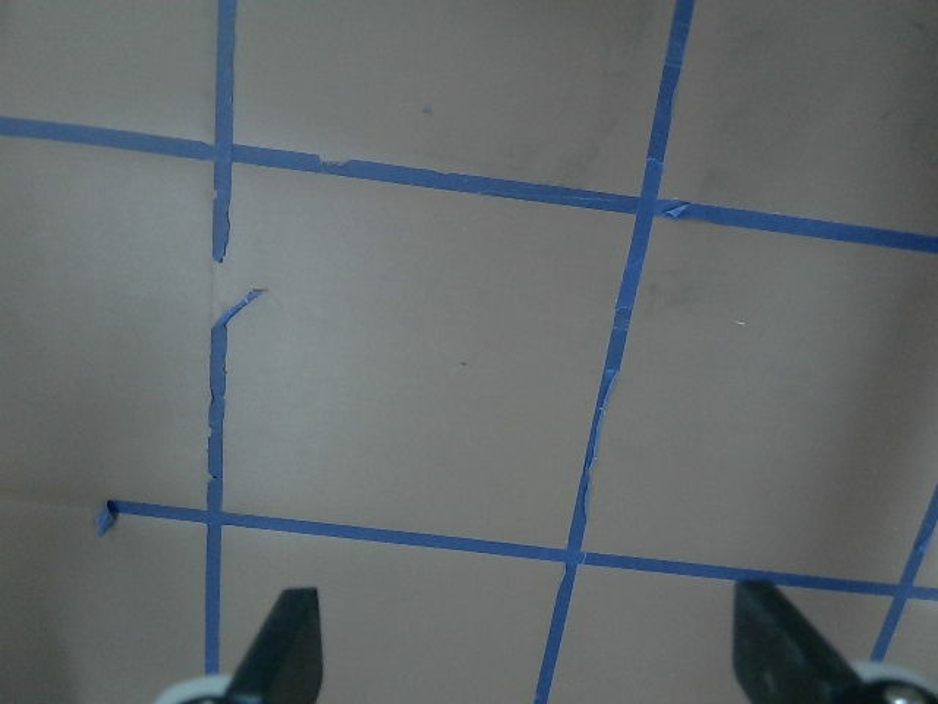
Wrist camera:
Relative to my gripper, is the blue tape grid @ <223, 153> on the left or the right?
left
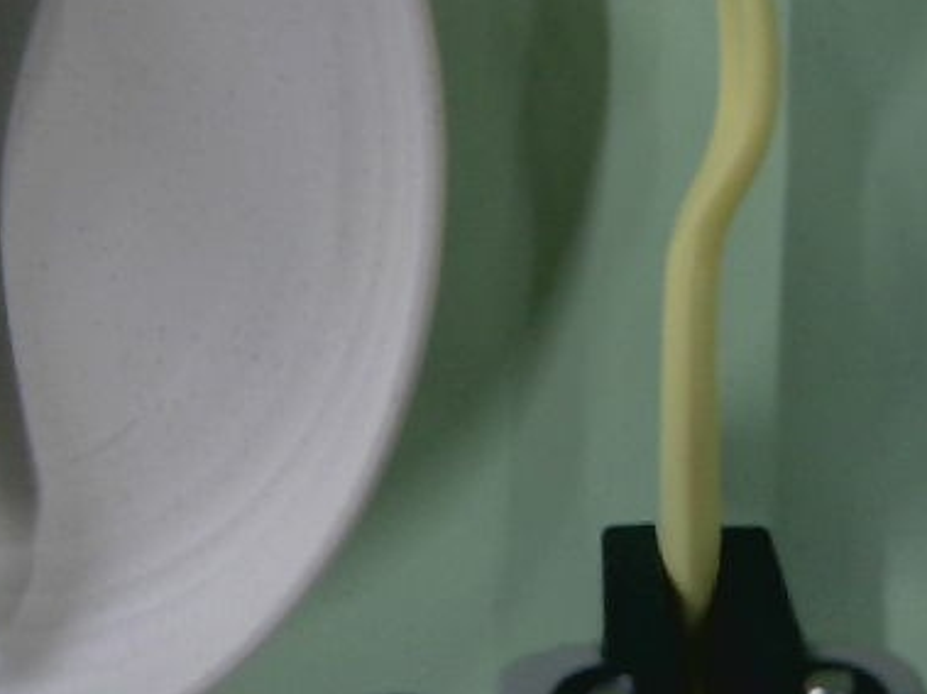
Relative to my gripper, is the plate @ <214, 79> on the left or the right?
left
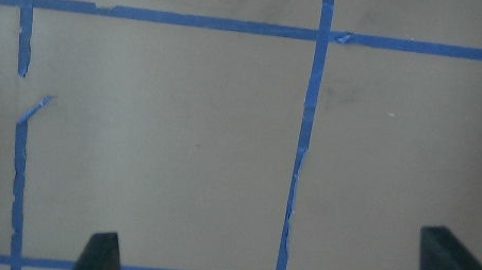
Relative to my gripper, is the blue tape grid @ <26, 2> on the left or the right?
left
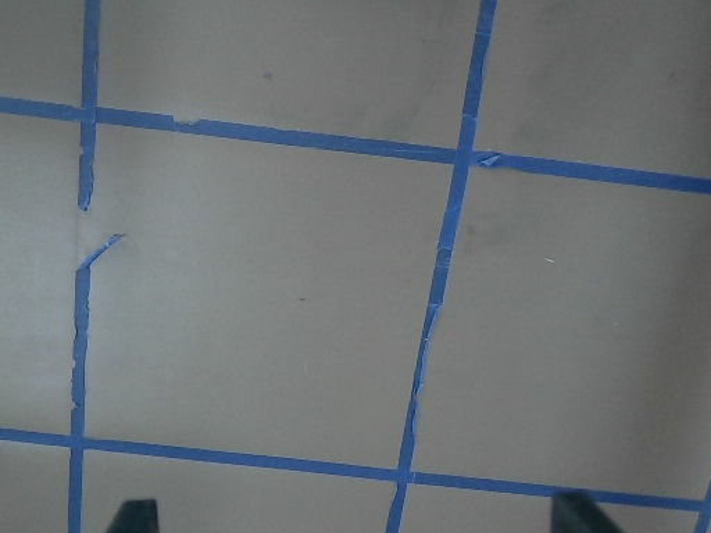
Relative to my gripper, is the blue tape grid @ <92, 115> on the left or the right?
left
